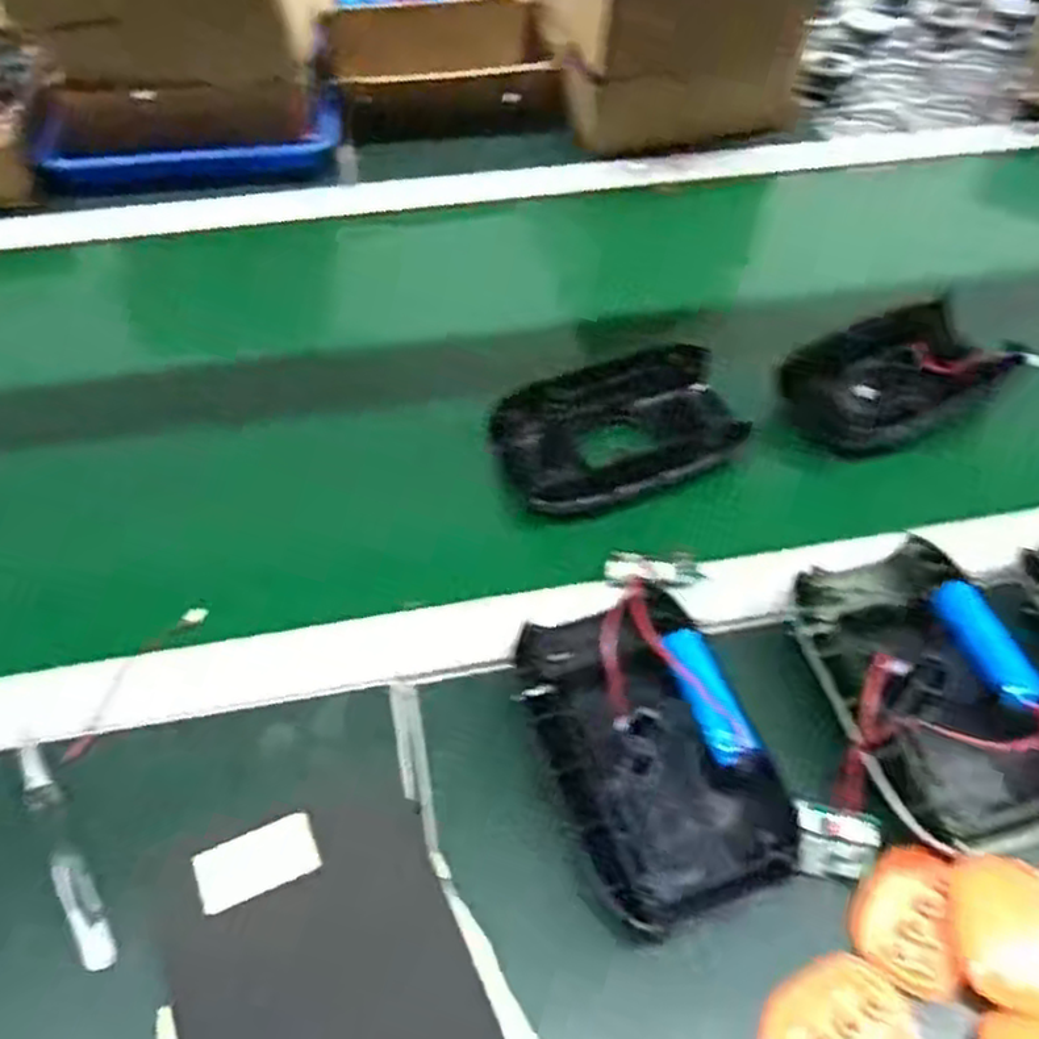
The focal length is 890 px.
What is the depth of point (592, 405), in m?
0.541
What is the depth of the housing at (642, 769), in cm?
42.3
